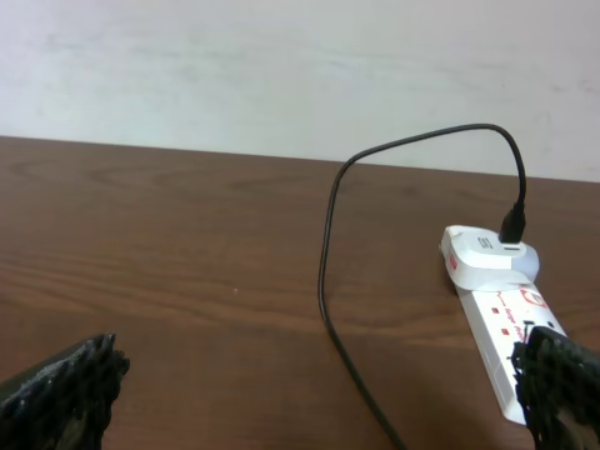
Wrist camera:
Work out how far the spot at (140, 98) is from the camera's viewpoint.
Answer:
Around 58.7cm.
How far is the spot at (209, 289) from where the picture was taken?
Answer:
Around 36.0cm.
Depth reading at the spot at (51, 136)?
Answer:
Around 63.2cm.
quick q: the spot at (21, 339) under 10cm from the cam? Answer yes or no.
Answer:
No.
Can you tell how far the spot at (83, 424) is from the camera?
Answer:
Around 8.5cm.
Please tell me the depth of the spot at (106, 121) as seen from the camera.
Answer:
Around 60.9cm.
